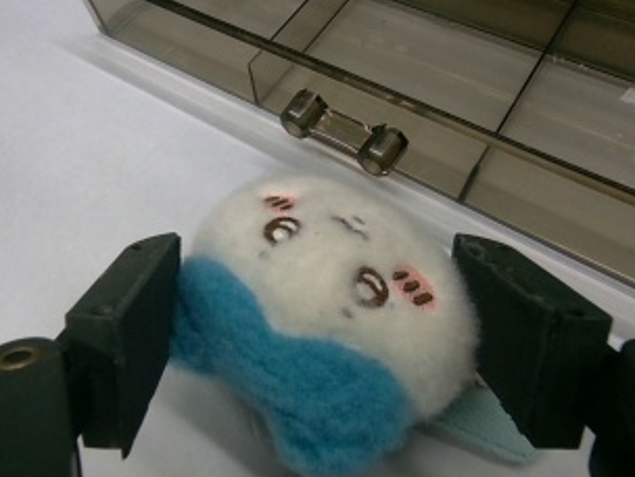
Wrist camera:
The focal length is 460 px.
**Question:** Compute the depth of the surface at x=502, y=275 in camera coordinates. Roughly is fine. Reply in plain English.
**Answer:** The surface at x=502, y=275 sits about 8 cm away.

**Question:** How far are the surface at x=592, y=147 and the surface at x=502, y=275 from each other? Roughly is fine. Reply in plain English.
**Answer:** The distance is about 9 cm.

**Question:** Distance of the surface at x=460, y=86 from the lens? Roughly is fine. Reply in plain English.
**Answer:** About 15 cm.

**Question:** depth of the surface at x=232, y=124
Roughly is fine. Reply in plain English.
**Answer:** Roughly 15 cm from the viewpoint.

**Question:** How much distance separates the camera from the surface at x=310, y=438? Roughly is fine. Reply in plain English.
**Answer:** About 7 cm from the camera.

